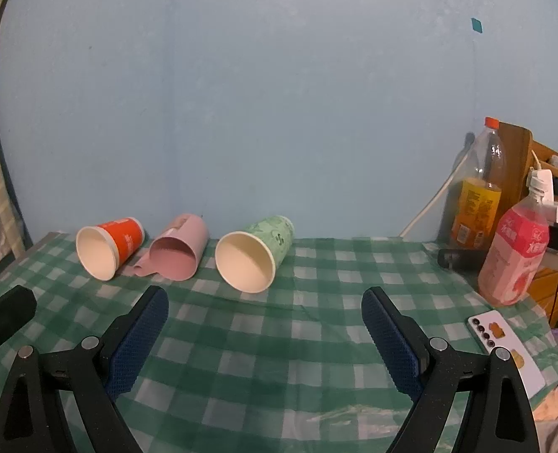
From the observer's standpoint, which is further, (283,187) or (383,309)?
(283,187)

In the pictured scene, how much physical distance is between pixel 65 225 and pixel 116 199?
19.0cm

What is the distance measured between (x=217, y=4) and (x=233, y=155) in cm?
26.6

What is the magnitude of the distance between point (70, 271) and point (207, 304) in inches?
10.45

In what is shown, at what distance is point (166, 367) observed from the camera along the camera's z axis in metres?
0.22

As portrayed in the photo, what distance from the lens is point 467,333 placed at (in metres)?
0.25

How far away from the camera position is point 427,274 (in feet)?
1.24

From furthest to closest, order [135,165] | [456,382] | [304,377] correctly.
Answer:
[135,165], [304,377], [456,382]

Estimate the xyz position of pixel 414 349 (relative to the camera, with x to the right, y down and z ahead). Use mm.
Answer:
(44, 40, 69)

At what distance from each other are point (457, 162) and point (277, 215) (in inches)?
14.71

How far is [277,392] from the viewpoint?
209 millimetres

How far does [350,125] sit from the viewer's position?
38.8 centimetres

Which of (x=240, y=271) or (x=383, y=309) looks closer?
(x=383, y=309)

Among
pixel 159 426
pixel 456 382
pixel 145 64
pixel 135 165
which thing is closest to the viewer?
pixel 456 382

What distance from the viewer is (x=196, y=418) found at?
175 mm

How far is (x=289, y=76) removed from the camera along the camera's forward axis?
1.157 ft

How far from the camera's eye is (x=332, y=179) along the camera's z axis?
0.43 metres

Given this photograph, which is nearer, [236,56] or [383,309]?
[383,309]

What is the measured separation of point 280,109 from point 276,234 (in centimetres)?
19.4

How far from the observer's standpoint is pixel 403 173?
42.3 cm

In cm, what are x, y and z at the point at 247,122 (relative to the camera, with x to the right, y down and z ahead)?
(-4.9, -16.5, 38.3)

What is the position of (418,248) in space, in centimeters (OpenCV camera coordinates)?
(26.7, 4.4, 44.4)

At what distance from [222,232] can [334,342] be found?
28.6 cm
